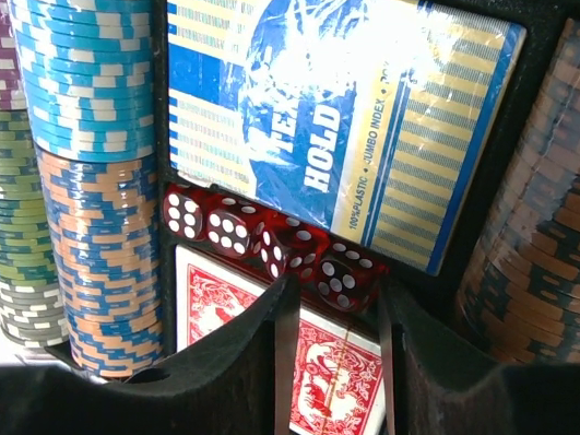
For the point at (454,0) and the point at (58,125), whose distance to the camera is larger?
The point at (58,125)

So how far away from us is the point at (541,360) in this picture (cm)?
9.5 cm

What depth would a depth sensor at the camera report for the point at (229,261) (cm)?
17.1 cm

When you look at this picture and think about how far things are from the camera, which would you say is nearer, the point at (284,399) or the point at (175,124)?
The point at (284,399)

